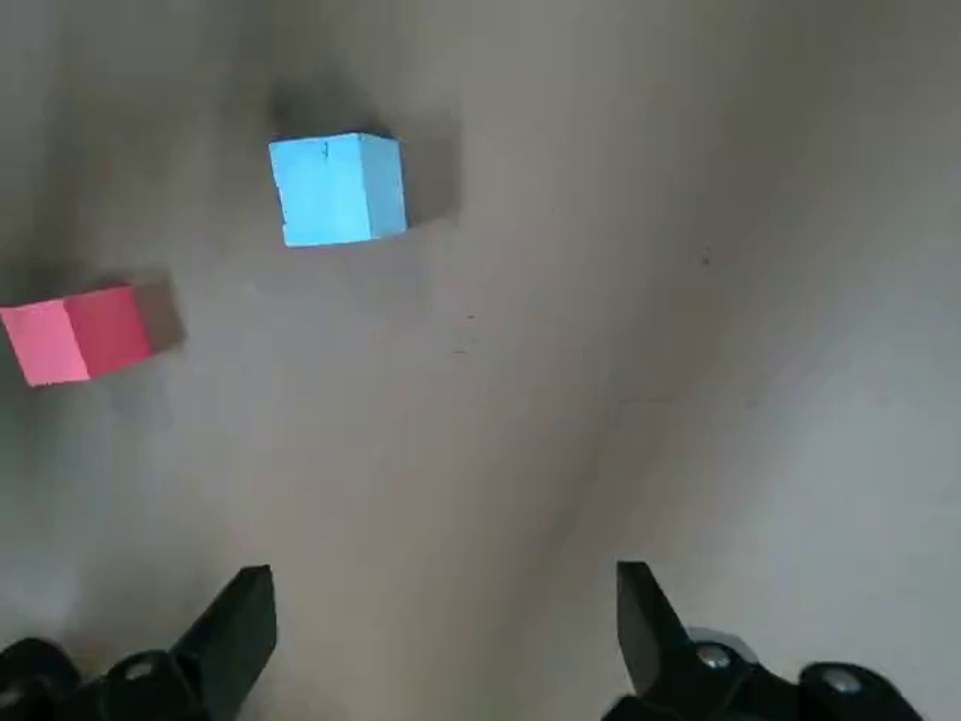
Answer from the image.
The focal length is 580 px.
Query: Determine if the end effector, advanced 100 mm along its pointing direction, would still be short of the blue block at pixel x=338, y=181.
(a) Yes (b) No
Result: a
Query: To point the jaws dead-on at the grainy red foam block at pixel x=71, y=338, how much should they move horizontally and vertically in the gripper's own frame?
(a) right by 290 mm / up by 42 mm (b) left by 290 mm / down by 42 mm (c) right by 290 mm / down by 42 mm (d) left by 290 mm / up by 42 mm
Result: d
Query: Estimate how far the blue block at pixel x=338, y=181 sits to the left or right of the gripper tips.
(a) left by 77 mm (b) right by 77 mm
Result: a
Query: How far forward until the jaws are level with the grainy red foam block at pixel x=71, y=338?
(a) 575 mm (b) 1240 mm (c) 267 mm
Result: c
